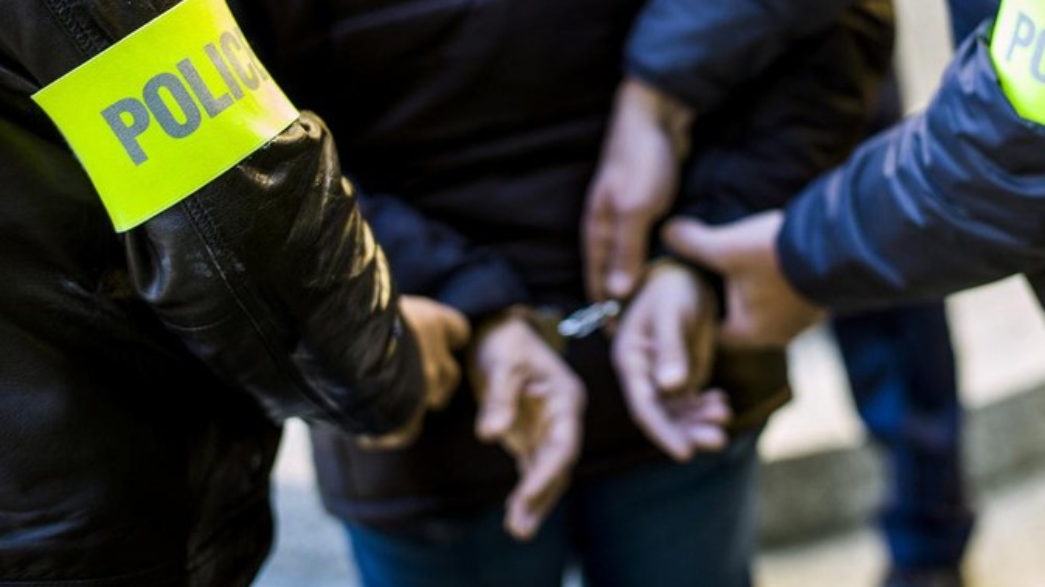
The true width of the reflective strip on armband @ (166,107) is 0.11 meters.
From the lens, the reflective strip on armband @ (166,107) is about 1.28 meters away.
